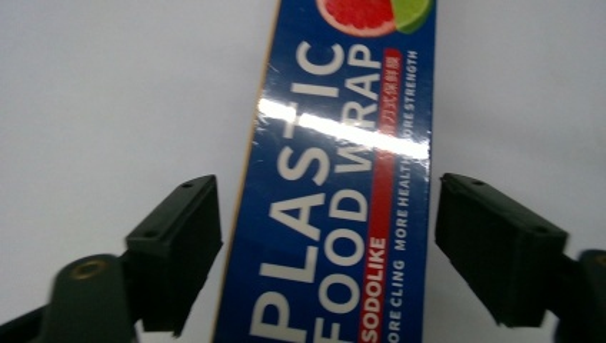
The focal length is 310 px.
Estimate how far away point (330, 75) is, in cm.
9.2
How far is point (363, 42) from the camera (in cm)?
9.5
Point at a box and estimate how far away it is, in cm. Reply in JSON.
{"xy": [325, 280], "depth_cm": 7.7}
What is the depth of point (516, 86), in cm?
14.8
